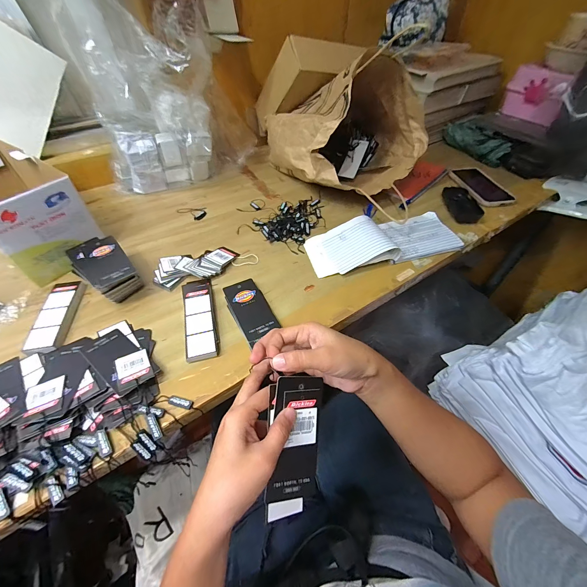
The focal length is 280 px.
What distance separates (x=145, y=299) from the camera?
0.426 meters

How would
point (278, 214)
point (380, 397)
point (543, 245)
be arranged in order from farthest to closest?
point (543, 245)
point (278, 214)
point (380, 397)

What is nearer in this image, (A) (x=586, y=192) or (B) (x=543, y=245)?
(A) (x=586, y=192)

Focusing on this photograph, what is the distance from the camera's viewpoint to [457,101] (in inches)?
29.38

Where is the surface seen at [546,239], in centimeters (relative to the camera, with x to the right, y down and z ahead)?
(82.0, -17.4, 89.5)

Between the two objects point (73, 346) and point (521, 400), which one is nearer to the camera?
point (73, 346)

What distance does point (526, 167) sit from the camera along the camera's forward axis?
680 millimetres

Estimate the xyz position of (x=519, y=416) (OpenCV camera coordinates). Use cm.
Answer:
(48.4, 26.4, 59.2)

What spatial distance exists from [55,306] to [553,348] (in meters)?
0.839

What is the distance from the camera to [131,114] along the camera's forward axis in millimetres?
504

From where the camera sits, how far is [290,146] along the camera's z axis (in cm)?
57.6

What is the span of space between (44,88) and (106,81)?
187mm

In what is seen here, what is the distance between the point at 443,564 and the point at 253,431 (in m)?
0.314

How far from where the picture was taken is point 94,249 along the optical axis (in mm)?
427

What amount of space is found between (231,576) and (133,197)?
2.260 feet

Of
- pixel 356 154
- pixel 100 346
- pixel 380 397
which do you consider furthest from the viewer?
pixel 356 154

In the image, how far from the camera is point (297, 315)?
40.7 cm

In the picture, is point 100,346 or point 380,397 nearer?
point 380,397

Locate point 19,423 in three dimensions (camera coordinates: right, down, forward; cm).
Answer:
(-27.8, 13.2, 28.0)

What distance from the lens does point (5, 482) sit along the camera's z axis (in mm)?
260

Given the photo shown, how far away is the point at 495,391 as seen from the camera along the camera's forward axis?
616 millimetres

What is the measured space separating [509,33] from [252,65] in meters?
0.790

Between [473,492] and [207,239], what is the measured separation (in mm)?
524
